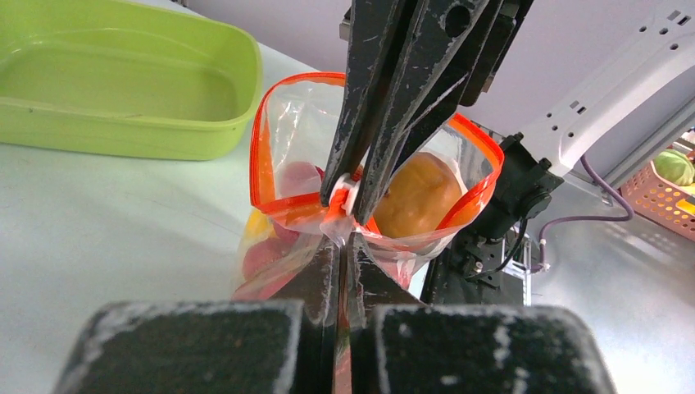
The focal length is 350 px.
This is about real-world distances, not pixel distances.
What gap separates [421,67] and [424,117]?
4.7 cm

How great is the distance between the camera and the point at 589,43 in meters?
0.591

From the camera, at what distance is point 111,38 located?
1.790 ft

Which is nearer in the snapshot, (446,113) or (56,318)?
(446,113)

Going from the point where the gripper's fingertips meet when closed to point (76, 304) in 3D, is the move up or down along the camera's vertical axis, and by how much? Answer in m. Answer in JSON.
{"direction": "down", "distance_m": 0.075}

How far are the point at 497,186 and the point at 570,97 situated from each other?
0.126m

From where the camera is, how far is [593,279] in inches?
20.65

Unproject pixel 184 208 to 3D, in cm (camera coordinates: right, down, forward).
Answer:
(-19.1, 1.3, 40.6)

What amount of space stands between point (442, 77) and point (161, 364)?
0.144 m

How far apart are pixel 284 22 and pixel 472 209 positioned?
722mm

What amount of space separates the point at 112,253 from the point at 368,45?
34.8 centimetres

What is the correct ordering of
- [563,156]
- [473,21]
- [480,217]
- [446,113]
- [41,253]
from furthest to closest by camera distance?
1. [480,217]
2. [563,156]
3. [41,253]
4. [446,113]
5. [473,21]

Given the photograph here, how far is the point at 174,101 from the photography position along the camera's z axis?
0.526 meters

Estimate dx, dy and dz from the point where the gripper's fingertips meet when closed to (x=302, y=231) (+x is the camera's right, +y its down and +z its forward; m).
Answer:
(-0.019, -0.004, 0.005)

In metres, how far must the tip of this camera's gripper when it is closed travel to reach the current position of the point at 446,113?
0.078

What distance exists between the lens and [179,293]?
1.115 ft

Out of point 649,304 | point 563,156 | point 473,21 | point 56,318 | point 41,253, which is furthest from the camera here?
point 649,304

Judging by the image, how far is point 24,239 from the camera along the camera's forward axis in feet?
1.090

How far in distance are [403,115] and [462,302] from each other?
0.359 metres

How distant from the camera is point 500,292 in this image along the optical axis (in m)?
0.451

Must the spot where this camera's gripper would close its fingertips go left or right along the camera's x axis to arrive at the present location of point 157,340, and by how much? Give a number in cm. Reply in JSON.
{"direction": "left", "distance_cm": 1.6}

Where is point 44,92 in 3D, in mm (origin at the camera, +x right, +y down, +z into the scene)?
(-406, -140, 464)

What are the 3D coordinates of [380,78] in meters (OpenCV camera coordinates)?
(0.011, -0.043, 0.127)

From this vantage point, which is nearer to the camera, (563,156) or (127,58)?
(563,156)

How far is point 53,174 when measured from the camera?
1.272 ft

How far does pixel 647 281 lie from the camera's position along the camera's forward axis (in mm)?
557

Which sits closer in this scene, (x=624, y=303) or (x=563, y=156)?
(x=563, y=156)
